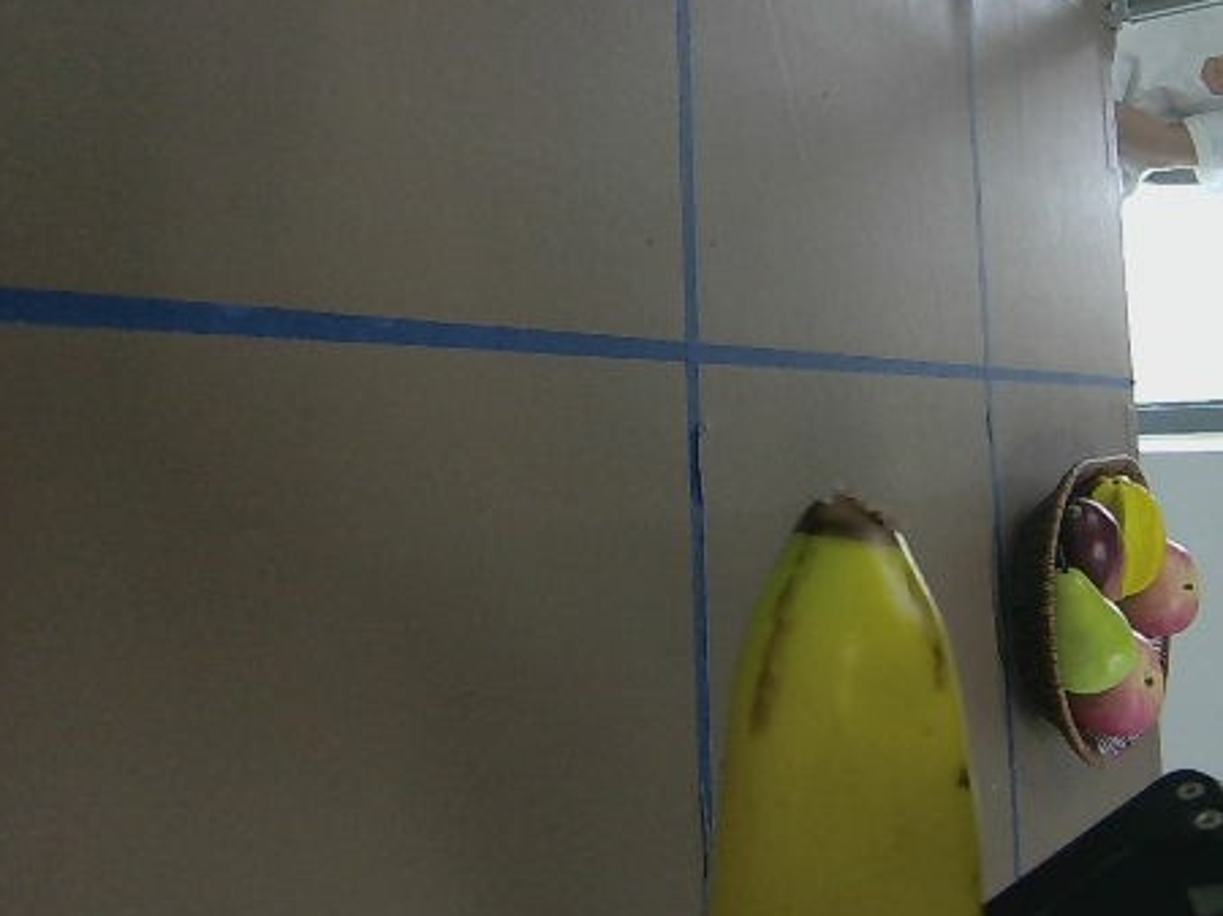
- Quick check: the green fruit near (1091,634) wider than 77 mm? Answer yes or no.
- No.
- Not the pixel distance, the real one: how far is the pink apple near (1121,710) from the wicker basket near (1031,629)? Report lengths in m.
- About 0.091 m, straight-line.
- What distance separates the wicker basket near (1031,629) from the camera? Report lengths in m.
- 0.938 m from the camera.
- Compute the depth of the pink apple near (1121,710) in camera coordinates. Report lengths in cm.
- Its depth is about 94.0 cm.
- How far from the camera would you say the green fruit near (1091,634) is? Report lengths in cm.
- Approximately 89.7 cm.
